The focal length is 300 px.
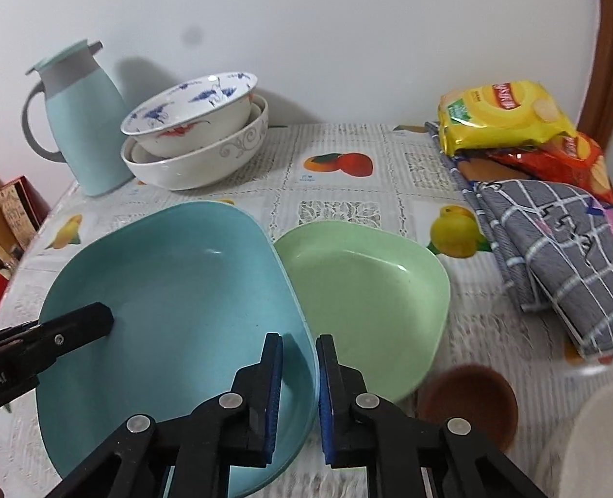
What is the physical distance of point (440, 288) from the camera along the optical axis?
0.211 meters

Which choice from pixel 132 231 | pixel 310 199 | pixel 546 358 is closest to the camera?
pixel 132 231

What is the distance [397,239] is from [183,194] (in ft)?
0.846

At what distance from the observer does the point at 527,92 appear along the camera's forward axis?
0.259 meters

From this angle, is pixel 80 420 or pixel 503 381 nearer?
pixel 80 420

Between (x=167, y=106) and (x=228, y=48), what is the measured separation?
0.123 meters

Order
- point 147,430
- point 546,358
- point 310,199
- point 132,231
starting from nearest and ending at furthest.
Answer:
1. point 147,430
2. point 132,231
3. point 546,358
4. point 310,199

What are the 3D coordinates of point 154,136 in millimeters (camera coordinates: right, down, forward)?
(-160, -122, 272)

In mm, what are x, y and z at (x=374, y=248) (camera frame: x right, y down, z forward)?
(59, -1, 255)

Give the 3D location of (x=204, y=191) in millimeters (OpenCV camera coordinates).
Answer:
(-122, -69, 340)

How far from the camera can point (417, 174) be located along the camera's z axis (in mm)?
333

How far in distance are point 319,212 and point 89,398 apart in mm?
250

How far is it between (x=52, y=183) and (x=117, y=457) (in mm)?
784

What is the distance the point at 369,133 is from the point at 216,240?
1.058 ft

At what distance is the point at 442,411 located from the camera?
15.3cm

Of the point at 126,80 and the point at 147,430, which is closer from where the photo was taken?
the point at 147,430

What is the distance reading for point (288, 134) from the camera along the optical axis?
41.8 cm

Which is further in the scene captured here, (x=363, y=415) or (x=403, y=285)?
(x=403, y=285)

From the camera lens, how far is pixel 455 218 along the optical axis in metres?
0.272

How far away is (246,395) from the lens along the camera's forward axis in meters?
0.079

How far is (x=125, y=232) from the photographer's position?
145 mm

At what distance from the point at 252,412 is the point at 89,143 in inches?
16.96

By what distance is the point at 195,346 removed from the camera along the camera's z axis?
14.5 centimetres
